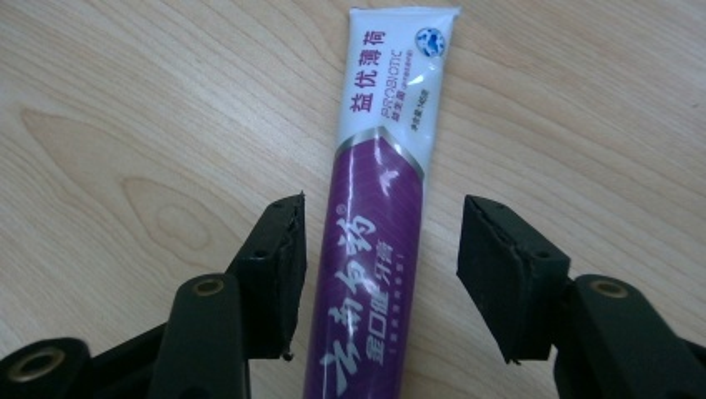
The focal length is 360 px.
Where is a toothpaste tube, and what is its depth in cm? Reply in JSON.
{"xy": [400, 37], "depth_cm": 14.1}
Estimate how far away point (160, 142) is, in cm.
15.1
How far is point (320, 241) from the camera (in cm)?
14.1
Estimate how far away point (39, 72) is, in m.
0.159
